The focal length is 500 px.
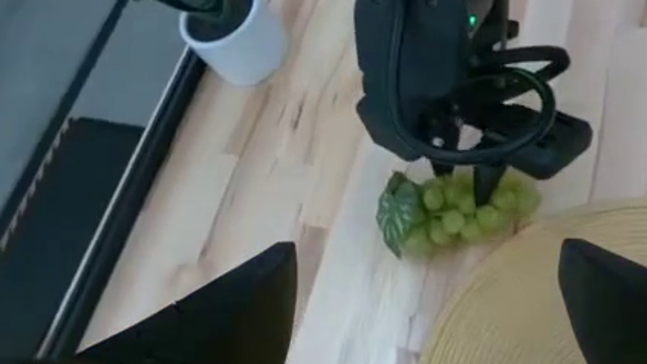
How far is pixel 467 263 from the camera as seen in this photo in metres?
0.417

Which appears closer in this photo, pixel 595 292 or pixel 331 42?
pixel 595 292

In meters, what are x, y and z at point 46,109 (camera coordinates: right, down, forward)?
(-1.107, -0.295, 2.131)

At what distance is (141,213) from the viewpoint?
0.566 m

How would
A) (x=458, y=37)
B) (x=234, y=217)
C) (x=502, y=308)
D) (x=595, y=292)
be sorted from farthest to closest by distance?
(x=234, y=217) → (x=502, y=308) → (x=458, y=37) → (x=595, y=292)

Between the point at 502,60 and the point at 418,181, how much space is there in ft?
0.551

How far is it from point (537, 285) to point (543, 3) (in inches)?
11.47

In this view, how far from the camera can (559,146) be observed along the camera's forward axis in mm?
293

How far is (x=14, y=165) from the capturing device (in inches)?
81.48

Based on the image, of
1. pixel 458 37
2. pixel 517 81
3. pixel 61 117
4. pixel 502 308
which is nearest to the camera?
pixel 458 37

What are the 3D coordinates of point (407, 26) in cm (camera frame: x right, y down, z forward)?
(4.3, -7.8, 24.6)

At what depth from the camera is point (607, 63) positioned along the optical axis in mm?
437

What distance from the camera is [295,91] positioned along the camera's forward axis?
1.826 ft

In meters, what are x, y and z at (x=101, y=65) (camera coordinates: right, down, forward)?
(-0.892, -0.478, 2.122)

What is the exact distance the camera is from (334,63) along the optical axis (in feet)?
1.816

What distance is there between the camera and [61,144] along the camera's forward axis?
2.020 m

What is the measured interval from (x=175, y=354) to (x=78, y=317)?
0.533 meters

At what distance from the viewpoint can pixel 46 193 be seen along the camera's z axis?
1946 mm

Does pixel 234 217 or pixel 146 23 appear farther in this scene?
pixel 146 23

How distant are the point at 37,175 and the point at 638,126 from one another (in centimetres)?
209.2

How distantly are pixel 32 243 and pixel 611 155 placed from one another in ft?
6.423

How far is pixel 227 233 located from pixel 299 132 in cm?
12.8
